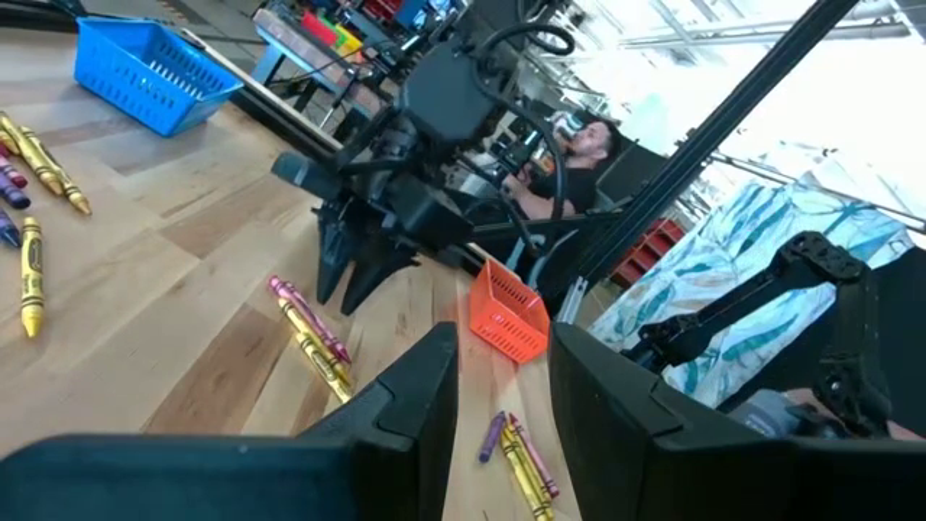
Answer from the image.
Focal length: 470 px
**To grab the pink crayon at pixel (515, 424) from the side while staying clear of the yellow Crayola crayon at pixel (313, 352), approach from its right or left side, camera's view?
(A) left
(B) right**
B

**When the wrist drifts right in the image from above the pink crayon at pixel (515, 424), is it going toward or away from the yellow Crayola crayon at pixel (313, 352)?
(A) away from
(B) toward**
A

